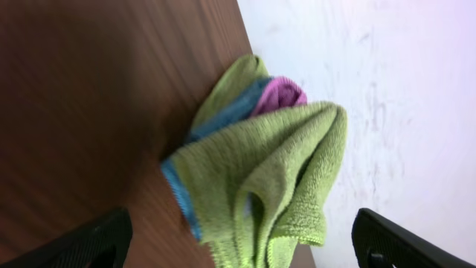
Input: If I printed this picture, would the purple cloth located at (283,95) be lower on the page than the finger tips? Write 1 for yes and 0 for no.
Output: 0
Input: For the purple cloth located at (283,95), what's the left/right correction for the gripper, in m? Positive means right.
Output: +0.040
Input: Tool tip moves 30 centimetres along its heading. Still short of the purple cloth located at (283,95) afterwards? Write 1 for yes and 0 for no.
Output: 0
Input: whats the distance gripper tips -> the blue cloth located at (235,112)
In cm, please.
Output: 11.3
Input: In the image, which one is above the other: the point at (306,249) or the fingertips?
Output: the fingertips
